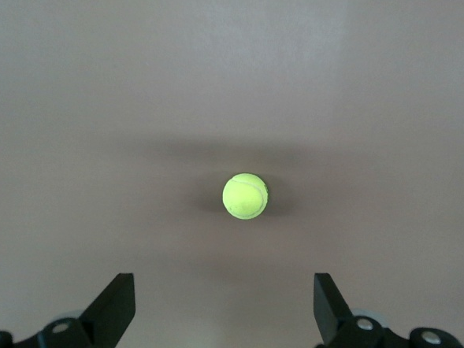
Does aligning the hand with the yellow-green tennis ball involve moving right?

yes

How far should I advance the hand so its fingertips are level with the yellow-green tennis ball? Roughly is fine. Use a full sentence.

Only counting the approach direction, the yellow-green tennis ball is forward of the fingertip plane by 11 in.

